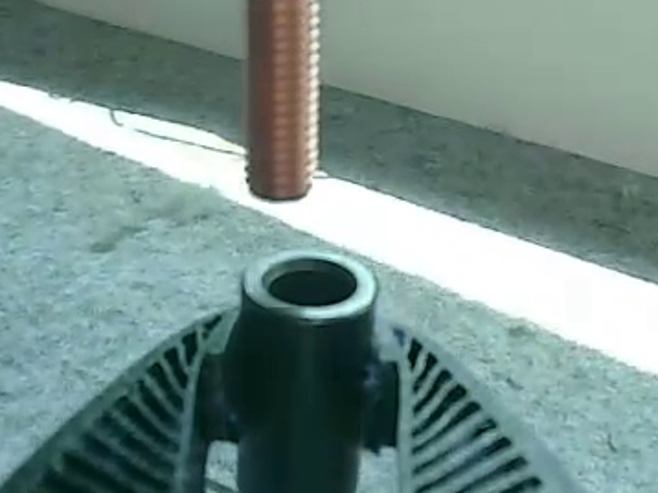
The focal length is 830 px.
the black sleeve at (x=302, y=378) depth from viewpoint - 110 mm
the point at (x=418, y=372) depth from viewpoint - 111 mm
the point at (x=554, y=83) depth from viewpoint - 482 mm
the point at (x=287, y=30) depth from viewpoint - 101 mm
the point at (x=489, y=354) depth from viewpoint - 339 mm
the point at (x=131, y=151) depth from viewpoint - 473 mm
